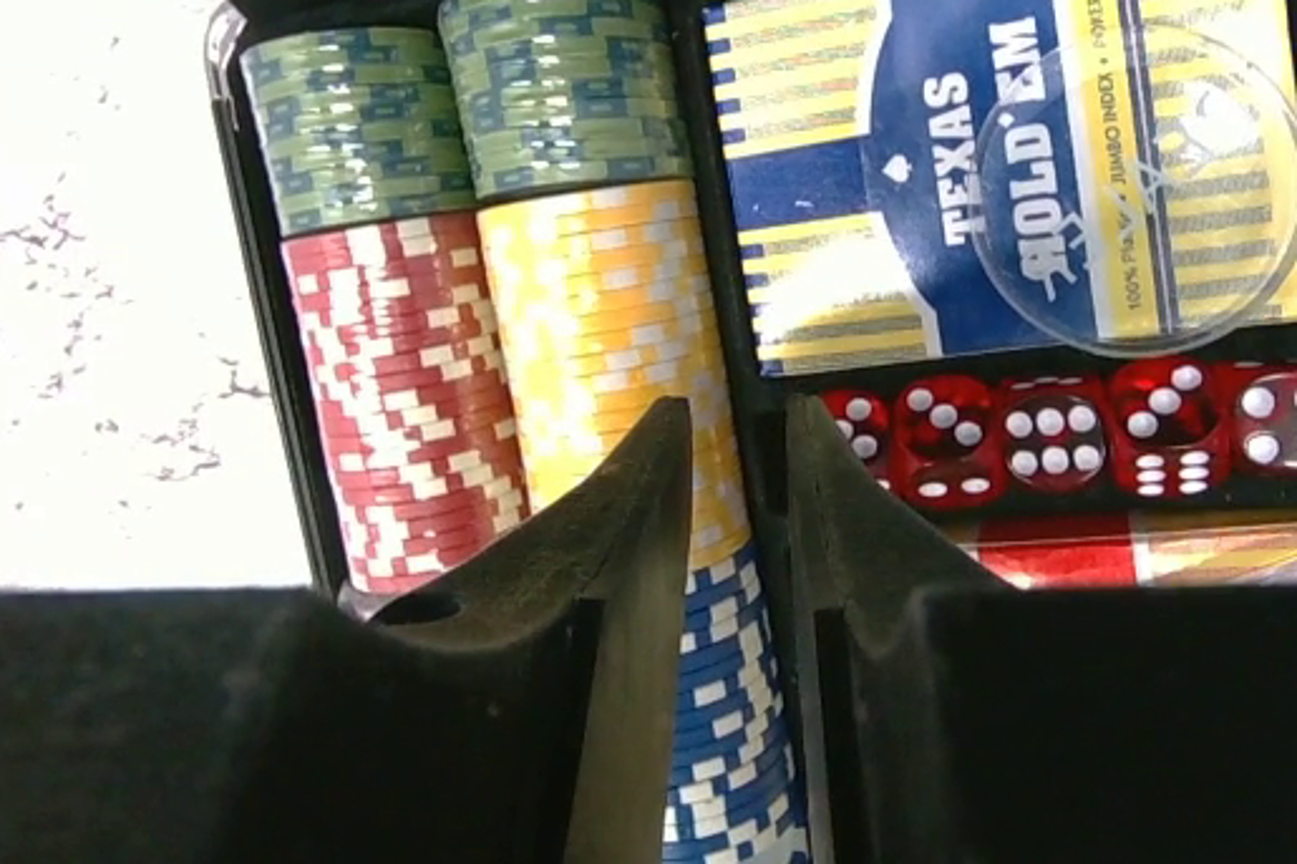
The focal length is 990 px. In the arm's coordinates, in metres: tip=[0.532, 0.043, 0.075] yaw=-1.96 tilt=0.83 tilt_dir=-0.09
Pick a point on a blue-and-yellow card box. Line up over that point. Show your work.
Blue-and-yellow card box: at (852, 107)
Where the gripper would land: (791, 388)
Offset right in the image ≈ 0.012 m
Offset up in the image ≈ 0.048 m
Image right, in the arm's axes = (cos(yaw), sin(yaw)) = (cos(-1.96), sin(-1.96)) = (-0.379, -0.925)
Image up, in the arm's axes = (-sin(yaw), cos(yaw)) = (0.925, -0.379)
Move = offset right × image right + offset up × image up = 0.012 × (-0.379, -0.925) + 0.048 × (0.925, -0.379) = (0.040, -0.029) m
Target = tip + move = (0.532, 0.043) + (0.040, -0.029) = (0.572, 0.014) m
Length of the move = √(0.040² + (-0.029)²) = 0.049 m
Lined up before moving (within 0.02 m)? 0.049 ≥ 0.02, so no
